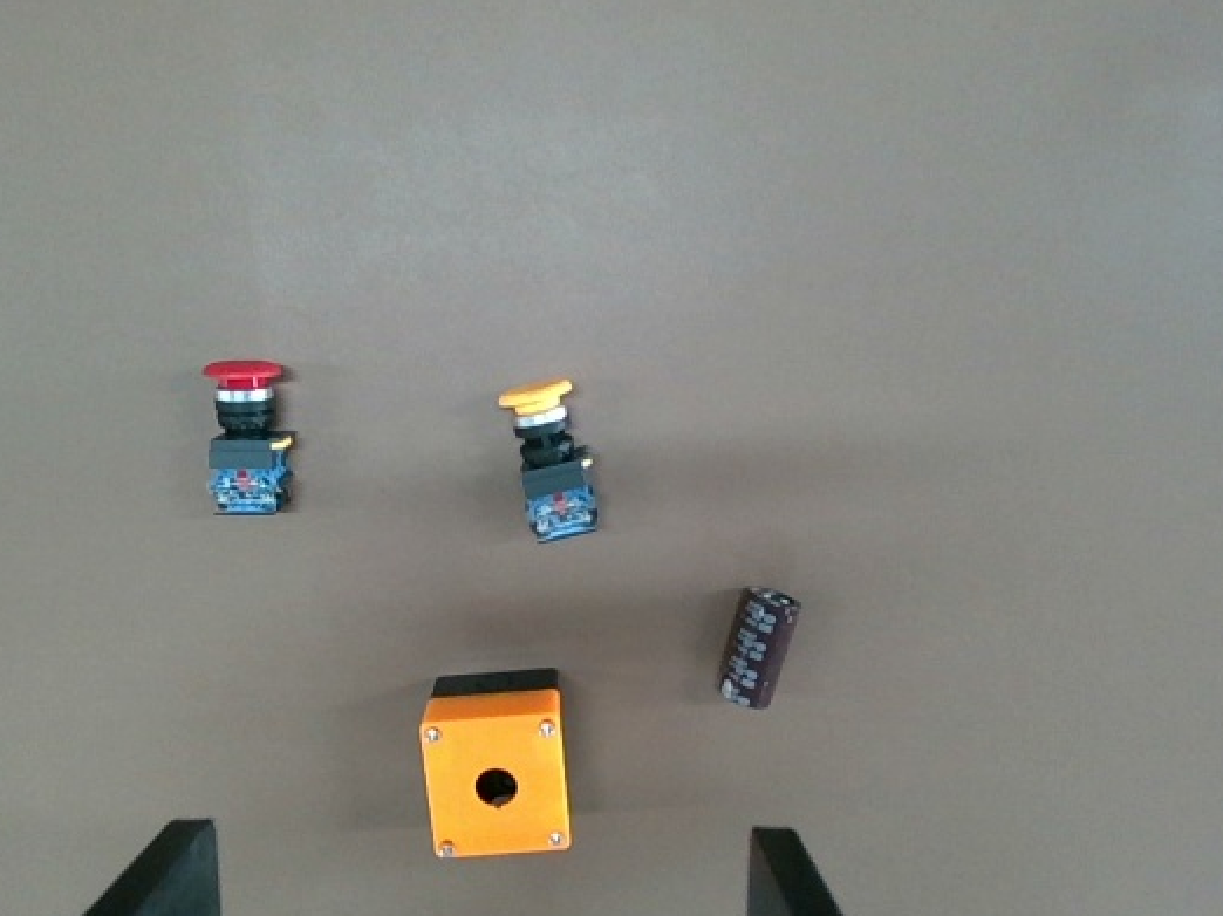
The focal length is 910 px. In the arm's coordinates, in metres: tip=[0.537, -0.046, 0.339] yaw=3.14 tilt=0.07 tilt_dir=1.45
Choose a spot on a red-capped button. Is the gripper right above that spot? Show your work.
Red-capped button: pixel (235, 373)
Going straight down, the gripper lands at: (529, 521)
Gap right in the picture ≈ -0.145 m
Gap up in the picture ≈ 0.079 m
Picture right, in the arm's axes = (cos(yaw), sin(yaw)) = (cos(3.14), sin(3.14)) = (-1.000, 0.002)
Picture up, in the arm's axes = (-sin(yaw), cos(yaw)) = (-0.002, -1.000)
Move = gap right × picture right + gap up × picture up = -0.145 × (-1.000, 0.002) + 0.079 × (-0.002, -1.000) = (0.145, -0.079) m
Target = tip + move = (0.537, -0.046) + (0.145, -0.079) = (0.682, -0.125) m
Length of the move = √(0.145² + (-0.079)²) = 0.165 m
Lined up (within 0.02 m)? 0.165 ≥ 0.02, so no
